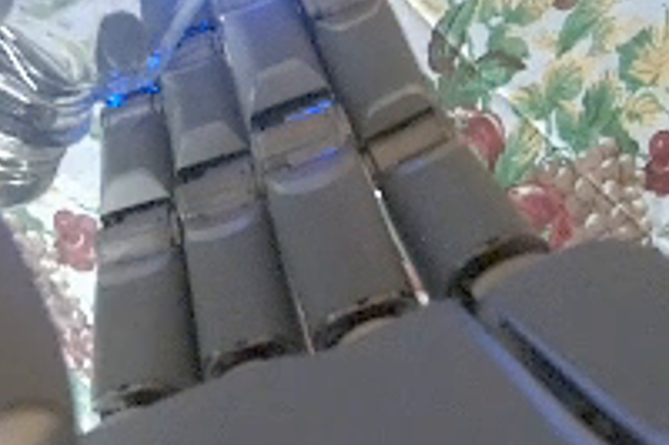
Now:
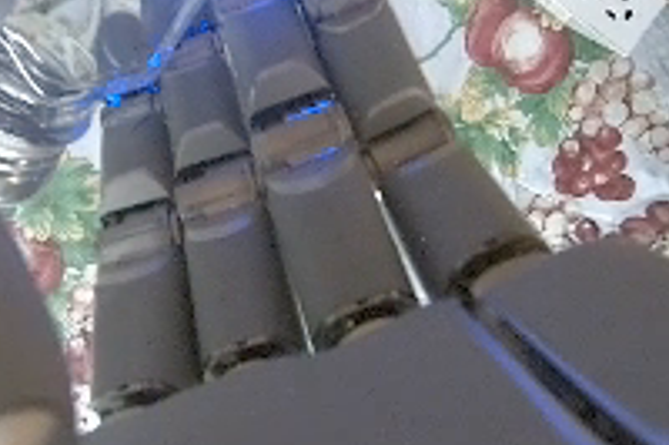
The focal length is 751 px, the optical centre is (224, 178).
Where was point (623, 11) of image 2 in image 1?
out of view
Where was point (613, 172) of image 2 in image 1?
out of view
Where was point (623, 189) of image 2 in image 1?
out of view
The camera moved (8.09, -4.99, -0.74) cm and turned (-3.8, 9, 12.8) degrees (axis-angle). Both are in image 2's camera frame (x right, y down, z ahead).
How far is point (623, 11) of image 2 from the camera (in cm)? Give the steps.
Same point in image 1: out of view, so can't triangulate
Estimated depth ≈ 50.5 cm
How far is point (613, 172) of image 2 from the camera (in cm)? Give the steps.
Same point in image 1: out of view, so can't triangulate
Estimated depth ≈ 59.1 cm
